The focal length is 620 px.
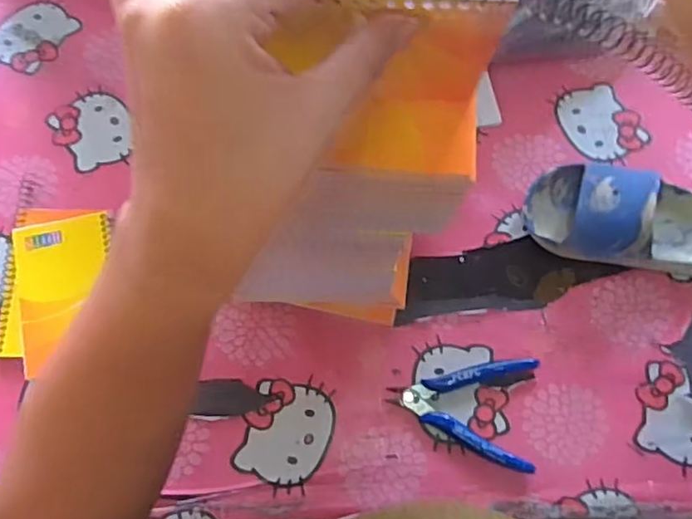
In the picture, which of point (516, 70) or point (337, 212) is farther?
point (516, 70)

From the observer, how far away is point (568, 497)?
1.572ft

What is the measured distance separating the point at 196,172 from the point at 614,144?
0.49 metres

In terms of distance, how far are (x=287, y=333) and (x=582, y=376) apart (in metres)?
0.25

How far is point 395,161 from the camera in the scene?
28.3 centimetres

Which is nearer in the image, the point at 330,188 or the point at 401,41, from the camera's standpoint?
the point at 401,41

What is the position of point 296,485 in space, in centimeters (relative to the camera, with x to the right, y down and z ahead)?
(-3.8, 17.6, 48.6)

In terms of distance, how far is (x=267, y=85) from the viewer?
185 mm

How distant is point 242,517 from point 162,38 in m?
0.40

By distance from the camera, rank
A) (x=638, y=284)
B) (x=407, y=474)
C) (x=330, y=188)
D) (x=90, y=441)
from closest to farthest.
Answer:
1. (x=90, y=441)
2. (x=330, y=188)
3. (x=407, y=474)
4. (x=638, y=284)

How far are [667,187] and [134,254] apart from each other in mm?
488

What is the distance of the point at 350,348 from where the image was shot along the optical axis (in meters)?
0.52

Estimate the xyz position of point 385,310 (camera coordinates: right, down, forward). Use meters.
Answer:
(0.034, 0.043, 0.522)

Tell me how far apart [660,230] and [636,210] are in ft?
0.21

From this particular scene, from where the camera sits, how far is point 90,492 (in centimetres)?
25.9

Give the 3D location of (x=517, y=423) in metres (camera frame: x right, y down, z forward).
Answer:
(0.137, 0.131, 0.495)

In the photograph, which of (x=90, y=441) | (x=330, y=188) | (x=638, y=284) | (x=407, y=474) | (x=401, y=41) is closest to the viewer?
(x=401, y=41)

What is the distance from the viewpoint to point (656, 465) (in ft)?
1.59

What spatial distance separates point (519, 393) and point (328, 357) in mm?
159

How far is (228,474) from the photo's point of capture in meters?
0.49

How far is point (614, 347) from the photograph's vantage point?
0.51 meters

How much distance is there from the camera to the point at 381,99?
268 mm

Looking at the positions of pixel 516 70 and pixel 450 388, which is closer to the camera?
pixel 450 388
